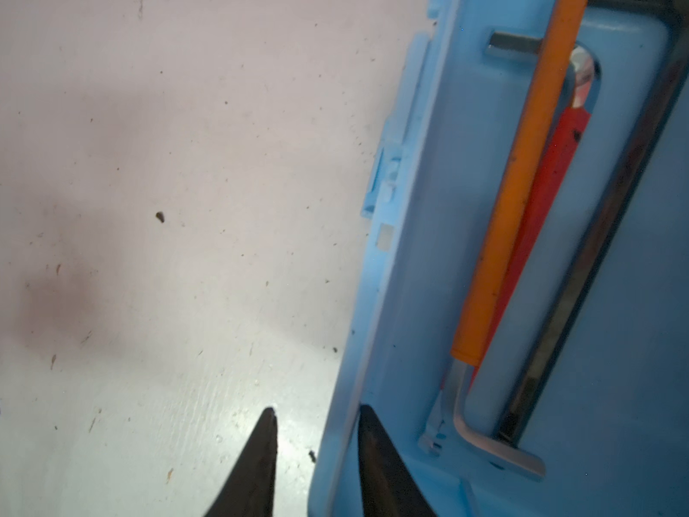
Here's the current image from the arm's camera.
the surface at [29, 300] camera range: 19.8 cm.
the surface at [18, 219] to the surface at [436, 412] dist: 33.2 cm.
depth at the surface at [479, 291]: 11.8 cm.
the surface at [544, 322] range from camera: 13.3 cm.
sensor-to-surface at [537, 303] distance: 13.4 cm.
